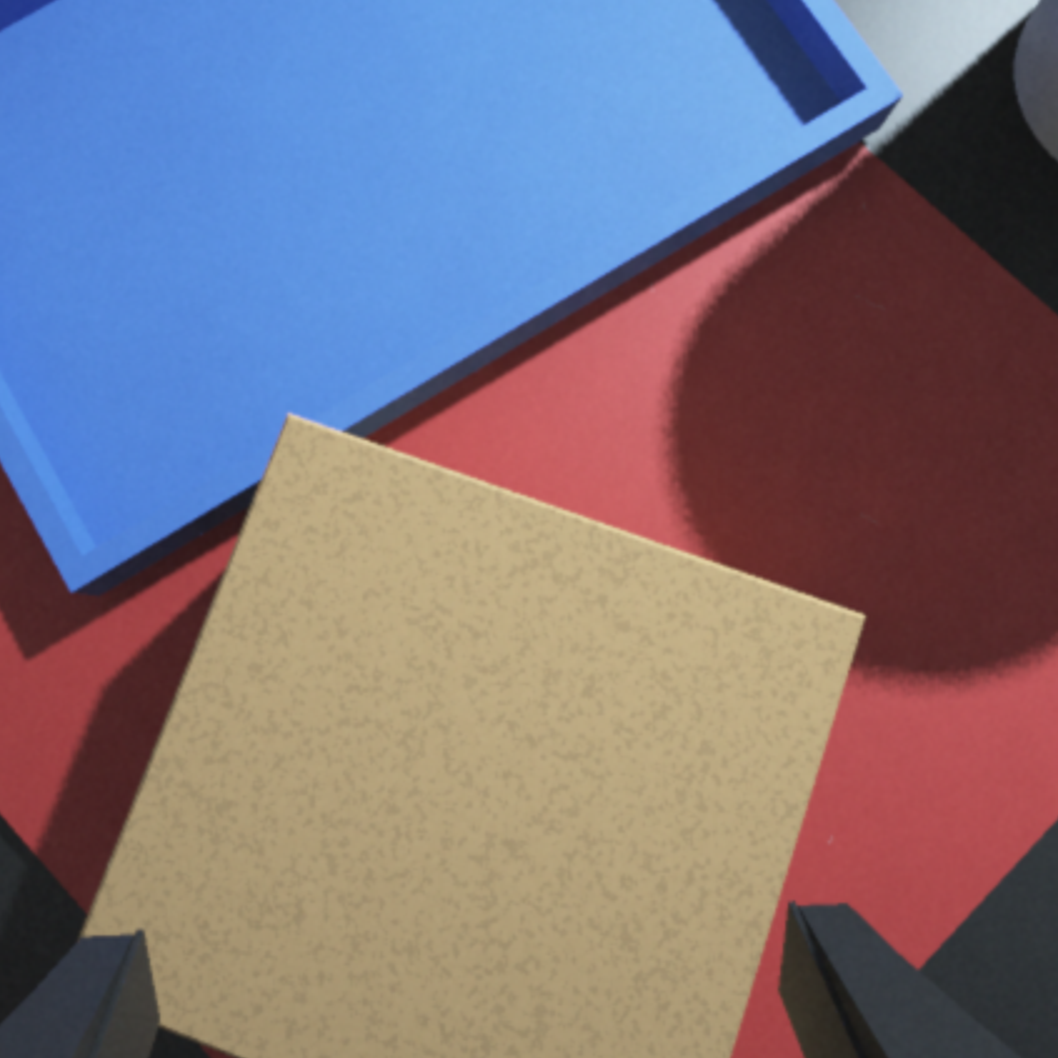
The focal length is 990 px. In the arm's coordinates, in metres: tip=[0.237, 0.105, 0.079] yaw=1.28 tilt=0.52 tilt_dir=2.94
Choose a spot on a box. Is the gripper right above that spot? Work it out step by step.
Box: at (471, 794)
Spot straight below the gripper: (480, 870)
Error right in the picture ≈ -0.001 m
Error up in the picture ≈ 0.011 m
Picture right, in the arm's axes = (cos(yaw), sin(yaw)) = (cos(1.28), sin(1.28)) = (0.287, 0.958)
Picture up, in the arm's axes = (-sin(yaw), cos(yaw)) = (-0.958, 0.287)
Move = error right * picture right + error up * picture up = -0.001 * (0.287, 0.958) + 0.011 * (-0.958, 0.287) = (-0.011, 0.002) m
New position = tip + move = (0.237, 0.105) + (-0.011, 0.002) = (0.226, 0.107) m
Length of the move = sqrt((-0.011)^2 + 0.002^2) = 0.011 m
Lined up (within 0.02 m)? 0.011 < 0.02, so yes
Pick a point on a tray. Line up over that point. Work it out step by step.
Tray: at (311, 168)
Spot straight below the gripper: (480, 870)
Error right in the picture ≈ -0.035 m
Error up in the picture ≈ 0.144 m
Picture right, in the arm's axes = (cos(yaw), sin(yaw)) = (cos(1.28), sin(1.28)) = (0.287, 0.958)
Picture up, in the arm's axes = (-sin(yaw), cos(yaw)) = (-0.958, 0.287)
Move = error right * picture right + error up * picture up = -0.035 * (0.287, 0.958) + 0.144 * (-0.958, 0.287) = (-0.148, 0.008) m
New position = tip + move = (0.237, 0.105) + (-0.148, 0.008) = (0.089, 0.113) m
Length of the move = sqrt((-0.148)^2 + 0.008^2) = 0.148 m
Lined up before the move (within 0.02 m)? 0.148 >= 0.02, so no
